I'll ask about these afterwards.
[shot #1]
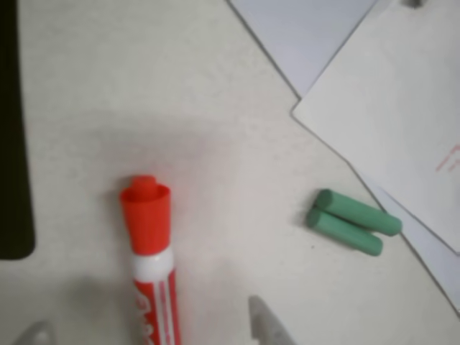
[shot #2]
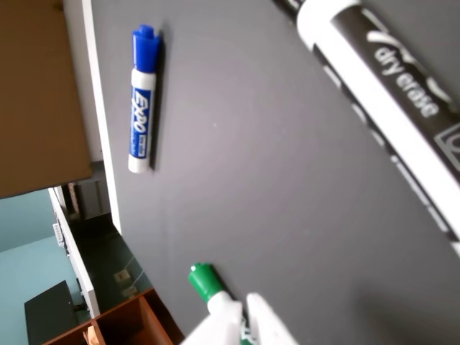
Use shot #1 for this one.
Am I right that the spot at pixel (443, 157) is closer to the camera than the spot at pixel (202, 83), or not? Nope.
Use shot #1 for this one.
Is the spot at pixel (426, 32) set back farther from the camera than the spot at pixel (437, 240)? Nope.
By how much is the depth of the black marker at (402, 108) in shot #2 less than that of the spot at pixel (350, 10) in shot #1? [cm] 3.9 centimetres.
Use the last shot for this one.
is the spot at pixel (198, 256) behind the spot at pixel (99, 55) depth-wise Nope.
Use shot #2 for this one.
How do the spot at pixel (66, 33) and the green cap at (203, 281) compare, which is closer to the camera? The green cap at (203, 281).
